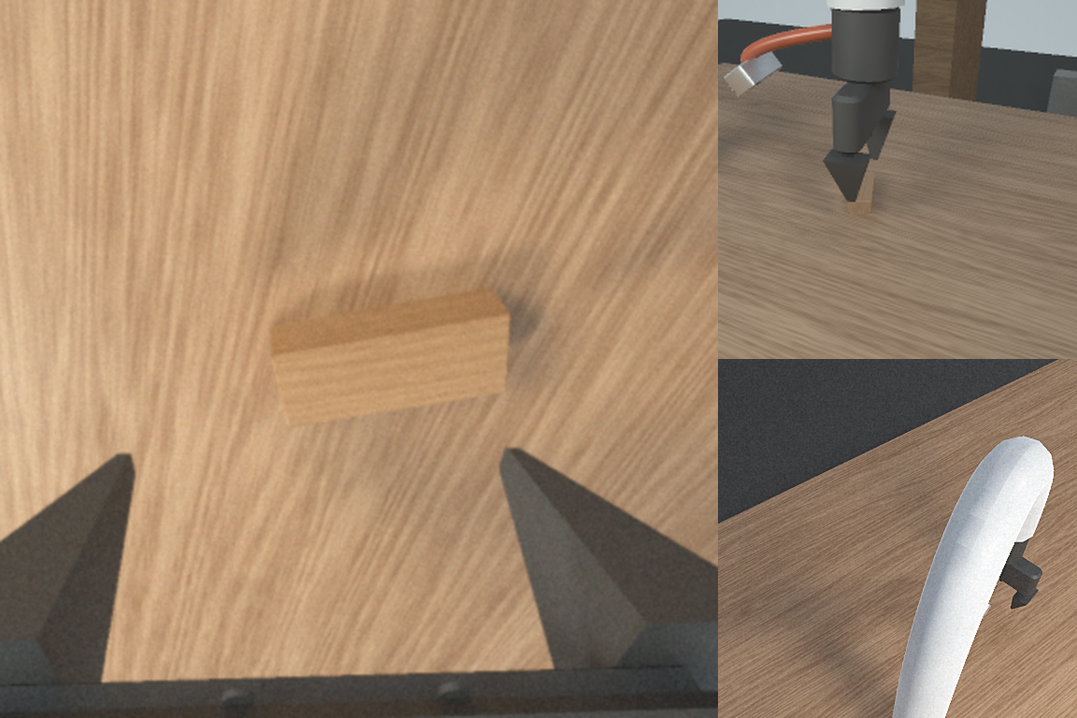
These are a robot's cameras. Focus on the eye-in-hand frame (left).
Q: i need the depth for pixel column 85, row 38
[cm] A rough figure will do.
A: From the viewpoint of this photo, pixel column 85, row 38 is 12 centimetres away.
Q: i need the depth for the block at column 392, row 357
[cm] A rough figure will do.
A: From the viewpoint of this photo, the block at column 392, row 357 is 15 centimetres away.
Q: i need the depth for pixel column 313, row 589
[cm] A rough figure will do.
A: From the viewpoint of this photo, pixel column 313, row 589 is 24 centimetres away.
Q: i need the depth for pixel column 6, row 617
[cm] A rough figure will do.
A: From the viewpoint of this photo, pixel column 6, row 617 is 8 centimetres away.
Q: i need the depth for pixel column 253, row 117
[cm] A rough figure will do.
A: From the viewpoint of this photo, pixel column 253, row 117 is 13 centimetres away.
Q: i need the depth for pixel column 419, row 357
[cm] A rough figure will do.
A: From the viewpoint of this photo, pixel column 419, row 357 is 16 centimetres away.
